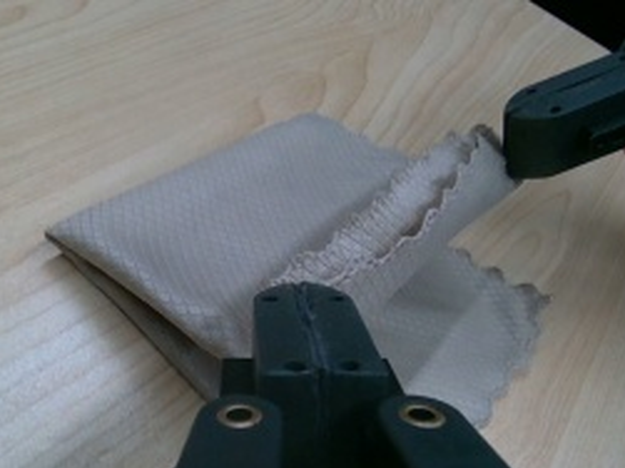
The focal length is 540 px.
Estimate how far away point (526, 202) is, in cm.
25.6
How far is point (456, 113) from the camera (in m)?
0.287
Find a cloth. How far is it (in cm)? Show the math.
Location: (312, 205)
Opposite edges: (48, 235), (502, 277)
Size in pixels = √((502 - 48)² + (277 - 235)²) = 456 px
True size ≈ 16.6 cm
Distance = focal length · true size / size in pixels = 540 · 16.6 / 456 = 19.7 cm
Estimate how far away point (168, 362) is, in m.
0.152
